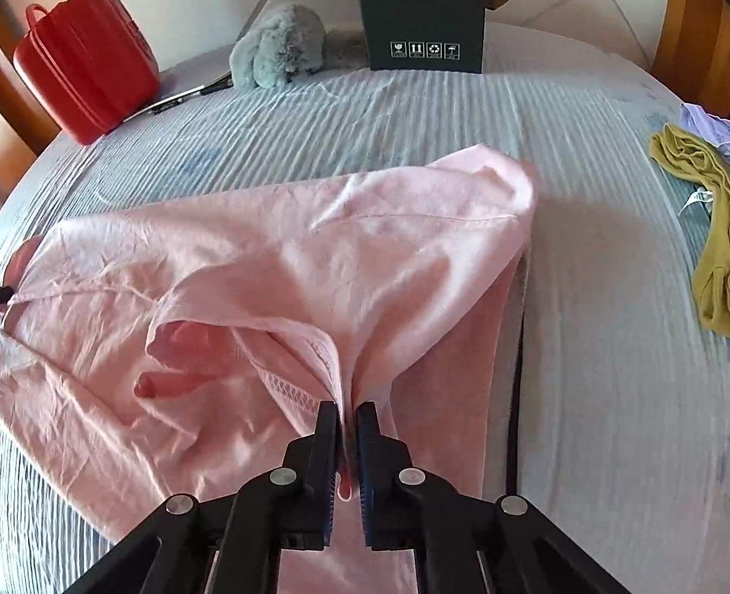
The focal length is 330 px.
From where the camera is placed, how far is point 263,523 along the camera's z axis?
0.057m

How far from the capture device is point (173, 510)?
0.185 ft

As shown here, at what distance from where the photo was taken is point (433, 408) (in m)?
0.133

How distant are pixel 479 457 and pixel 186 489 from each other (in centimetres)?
13.3

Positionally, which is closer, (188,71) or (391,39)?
(391,39)

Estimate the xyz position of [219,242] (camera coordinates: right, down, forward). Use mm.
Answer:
(-86, -34, 184)

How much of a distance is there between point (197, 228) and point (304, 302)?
10.3 centimetres

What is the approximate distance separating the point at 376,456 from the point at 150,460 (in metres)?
0.119

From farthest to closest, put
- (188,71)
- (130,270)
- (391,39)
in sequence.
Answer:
(188,71)
(391,39)
(130,270)

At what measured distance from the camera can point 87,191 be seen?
279 mm

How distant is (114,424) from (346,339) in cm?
13.7

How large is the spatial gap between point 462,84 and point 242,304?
10.77 inches

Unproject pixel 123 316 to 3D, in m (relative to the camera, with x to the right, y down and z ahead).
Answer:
(-0.157, 0.010, 0.176)

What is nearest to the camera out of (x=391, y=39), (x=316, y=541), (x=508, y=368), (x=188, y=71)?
(x=316, y=541)

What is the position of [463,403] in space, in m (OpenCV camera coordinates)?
(0.043, 0.045, 0.133)

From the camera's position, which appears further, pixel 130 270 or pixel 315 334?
pixel 130 270

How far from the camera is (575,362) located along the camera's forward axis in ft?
0.449

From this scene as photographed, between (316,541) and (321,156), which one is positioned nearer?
(316,541)

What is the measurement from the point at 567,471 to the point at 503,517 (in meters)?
0.087

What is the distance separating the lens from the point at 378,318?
141 mm

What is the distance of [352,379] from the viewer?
0.128 metres

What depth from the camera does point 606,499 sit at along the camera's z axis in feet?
0.338

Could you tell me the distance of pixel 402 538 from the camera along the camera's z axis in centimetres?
6.3
